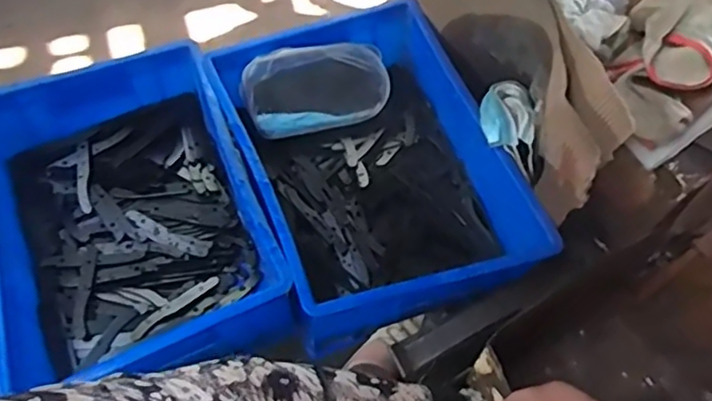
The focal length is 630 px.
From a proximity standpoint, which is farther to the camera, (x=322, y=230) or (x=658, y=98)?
(x=322, y=230)

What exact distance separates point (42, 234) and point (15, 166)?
0.419 ft

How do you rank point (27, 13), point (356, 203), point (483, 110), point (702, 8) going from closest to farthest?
point (702, 8) → point (483, 110) → point (356, 203) → point (27, 13)

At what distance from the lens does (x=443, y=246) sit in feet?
2.631

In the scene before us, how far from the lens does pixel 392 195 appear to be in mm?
838

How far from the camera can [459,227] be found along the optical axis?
811 millimetres

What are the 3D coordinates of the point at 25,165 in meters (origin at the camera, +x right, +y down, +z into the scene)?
(-0.447, -0.048, 0.850)

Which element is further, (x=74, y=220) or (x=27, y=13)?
(x=27, y=13)

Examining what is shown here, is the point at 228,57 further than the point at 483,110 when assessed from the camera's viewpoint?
Yes

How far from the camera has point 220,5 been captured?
1887mm

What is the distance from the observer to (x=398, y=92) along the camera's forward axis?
90.8cm

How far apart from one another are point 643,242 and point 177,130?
1.981 feet

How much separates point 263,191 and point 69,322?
0.915ft

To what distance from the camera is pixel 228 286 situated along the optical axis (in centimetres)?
79.1

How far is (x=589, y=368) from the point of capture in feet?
2.459

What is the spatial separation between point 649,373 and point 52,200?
778 millimetres

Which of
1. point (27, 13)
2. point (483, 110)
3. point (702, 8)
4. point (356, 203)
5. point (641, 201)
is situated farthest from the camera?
point (27, 13)

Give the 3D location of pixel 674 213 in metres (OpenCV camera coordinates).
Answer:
(0.322, 0.013, 0.631)

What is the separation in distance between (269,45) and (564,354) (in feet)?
1.796

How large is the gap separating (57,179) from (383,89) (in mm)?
452

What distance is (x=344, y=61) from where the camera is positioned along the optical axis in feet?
2.780

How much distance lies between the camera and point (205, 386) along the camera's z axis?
0.356 m

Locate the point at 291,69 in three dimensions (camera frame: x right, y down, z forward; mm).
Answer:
(-87, -176, 842)
